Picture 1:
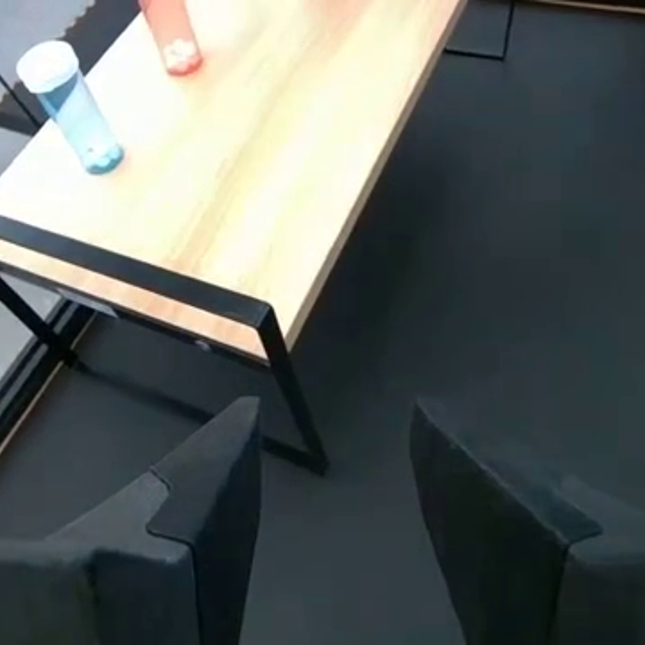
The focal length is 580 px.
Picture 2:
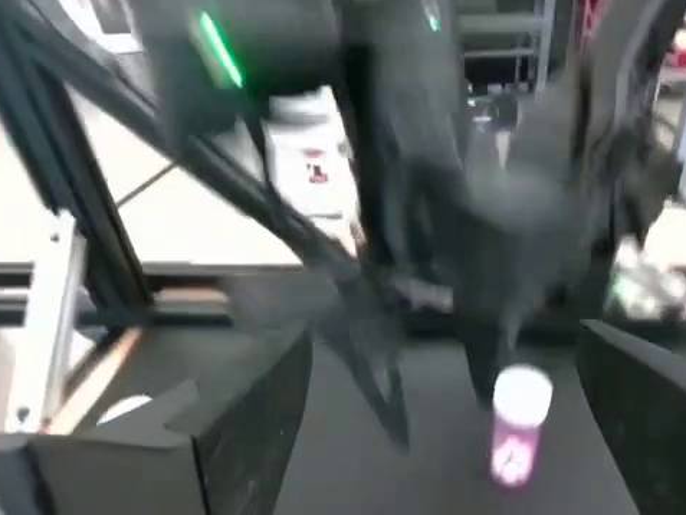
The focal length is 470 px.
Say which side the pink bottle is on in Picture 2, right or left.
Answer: Right
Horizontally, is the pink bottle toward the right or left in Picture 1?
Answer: Left
